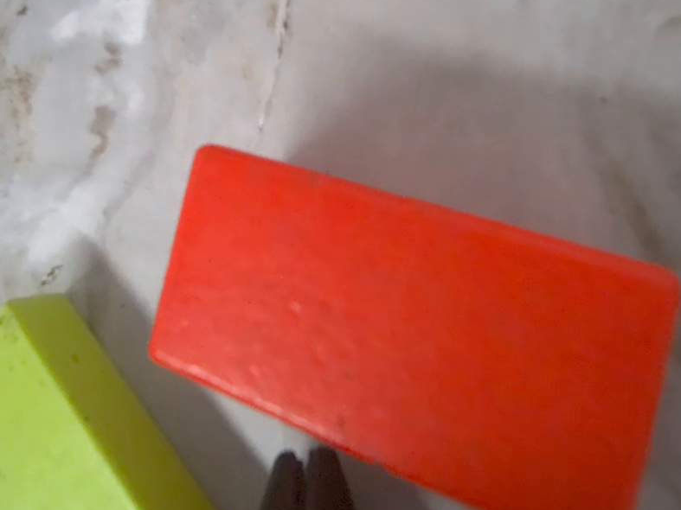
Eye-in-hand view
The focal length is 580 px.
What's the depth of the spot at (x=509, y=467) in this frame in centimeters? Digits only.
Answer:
6.8
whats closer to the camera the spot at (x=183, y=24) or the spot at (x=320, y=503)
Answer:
spot at (x=320, y=503)
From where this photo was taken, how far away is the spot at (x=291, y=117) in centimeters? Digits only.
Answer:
10.5
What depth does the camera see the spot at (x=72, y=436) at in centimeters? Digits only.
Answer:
10.4
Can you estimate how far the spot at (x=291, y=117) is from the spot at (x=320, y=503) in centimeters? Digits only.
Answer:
5.9
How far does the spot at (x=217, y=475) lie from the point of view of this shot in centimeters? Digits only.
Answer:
11.3
